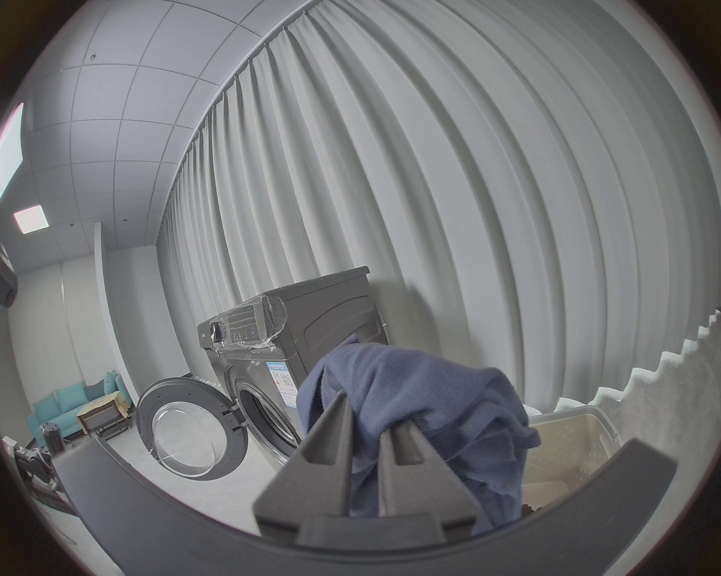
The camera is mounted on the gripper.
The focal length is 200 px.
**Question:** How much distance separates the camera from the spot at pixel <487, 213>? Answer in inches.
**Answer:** 22.2in.

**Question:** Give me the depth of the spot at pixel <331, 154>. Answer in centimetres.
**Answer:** 75.3cm.

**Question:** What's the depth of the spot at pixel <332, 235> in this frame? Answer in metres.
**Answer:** 0.879m.

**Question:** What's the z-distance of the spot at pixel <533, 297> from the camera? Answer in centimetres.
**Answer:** 55.7cm.

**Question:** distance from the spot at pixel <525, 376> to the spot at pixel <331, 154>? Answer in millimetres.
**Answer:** 1271mm.

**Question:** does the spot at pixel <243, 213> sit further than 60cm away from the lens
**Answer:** Yes.

